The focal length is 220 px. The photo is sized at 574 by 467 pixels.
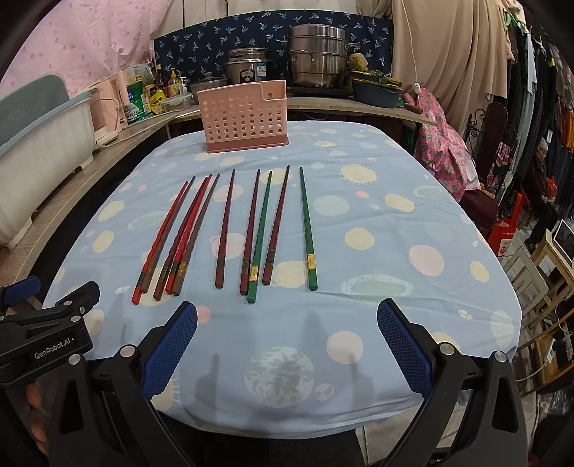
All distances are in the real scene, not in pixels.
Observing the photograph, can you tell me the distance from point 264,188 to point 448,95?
1.432 m

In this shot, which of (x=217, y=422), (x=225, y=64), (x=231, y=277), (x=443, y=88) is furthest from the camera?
(x=443, y=88)

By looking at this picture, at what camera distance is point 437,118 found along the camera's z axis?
0.787 meters

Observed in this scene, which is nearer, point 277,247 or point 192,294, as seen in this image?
point 192,294

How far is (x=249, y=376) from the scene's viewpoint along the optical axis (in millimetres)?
144

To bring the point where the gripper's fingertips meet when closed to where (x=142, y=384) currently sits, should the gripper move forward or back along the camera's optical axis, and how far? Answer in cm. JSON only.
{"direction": "back", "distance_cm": 7.7}

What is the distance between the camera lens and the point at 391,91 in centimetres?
69.5

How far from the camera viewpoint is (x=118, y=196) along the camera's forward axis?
348 mm

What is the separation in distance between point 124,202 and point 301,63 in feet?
2.917

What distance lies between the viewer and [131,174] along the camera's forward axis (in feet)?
1.384

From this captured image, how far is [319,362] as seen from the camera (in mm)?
152

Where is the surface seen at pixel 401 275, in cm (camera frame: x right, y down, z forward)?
(11.5, 3.5, 20.5)

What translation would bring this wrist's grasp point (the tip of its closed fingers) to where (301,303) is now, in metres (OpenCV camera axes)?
(0.010, 0.018, 0.062)

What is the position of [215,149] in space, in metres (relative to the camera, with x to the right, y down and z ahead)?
(-0.164, -0.206, 0.449)

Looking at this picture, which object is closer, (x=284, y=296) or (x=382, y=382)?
(x=382, y=382)

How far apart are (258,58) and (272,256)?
1.035 m

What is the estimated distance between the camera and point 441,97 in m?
0.920

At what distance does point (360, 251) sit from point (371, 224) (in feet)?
0.166

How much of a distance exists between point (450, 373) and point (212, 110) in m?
0.505

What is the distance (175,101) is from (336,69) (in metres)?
0.720

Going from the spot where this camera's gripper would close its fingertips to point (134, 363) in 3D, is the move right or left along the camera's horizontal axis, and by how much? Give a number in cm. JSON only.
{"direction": "left", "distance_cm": 5.7}

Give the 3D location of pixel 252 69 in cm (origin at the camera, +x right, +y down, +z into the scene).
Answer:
(-16.9, -79.6, 79.2)

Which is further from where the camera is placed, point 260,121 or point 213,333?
point 260,121

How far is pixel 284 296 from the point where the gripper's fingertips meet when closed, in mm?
69

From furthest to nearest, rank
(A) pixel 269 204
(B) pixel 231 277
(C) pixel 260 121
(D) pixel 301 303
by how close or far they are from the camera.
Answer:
1. (C) pixel 260 121
2. (A) pixel 269 204
3. (B) pixel 231 277
4. (D) pixel 301 303

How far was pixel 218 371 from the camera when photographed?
5.76 inches

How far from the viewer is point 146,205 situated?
0.314 meters
